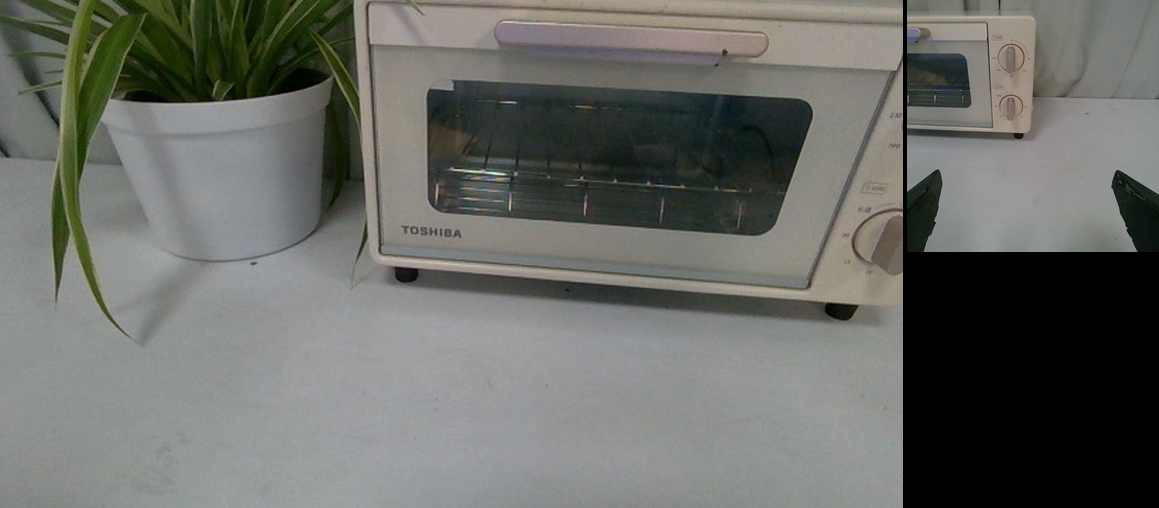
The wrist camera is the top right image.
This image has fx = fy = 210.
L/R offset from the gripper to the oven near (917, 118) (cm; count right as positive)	-16.4
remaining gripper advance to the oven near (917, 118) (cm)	24.9
